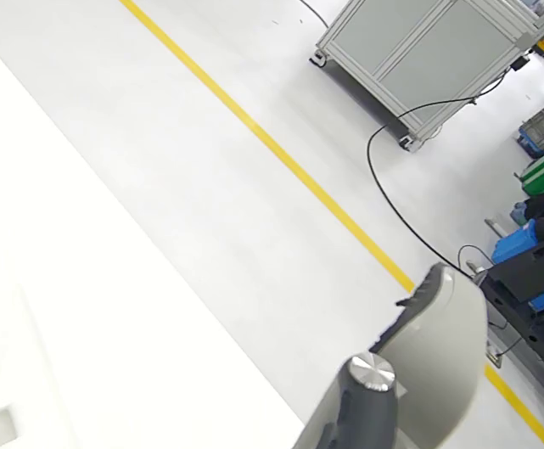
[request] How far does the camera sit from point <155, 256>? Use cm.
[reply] 44 cm
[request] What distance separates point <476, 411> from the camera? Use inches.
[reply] 68 in
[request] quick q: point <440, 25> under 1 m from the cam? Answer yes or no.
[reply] no
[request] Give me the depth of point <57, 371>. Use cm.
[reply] 28 cm
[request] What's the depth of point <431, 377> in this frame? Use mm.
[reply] 89 mm
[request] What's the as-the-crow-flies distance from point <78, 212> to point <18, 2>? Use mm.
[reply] 1670 mm
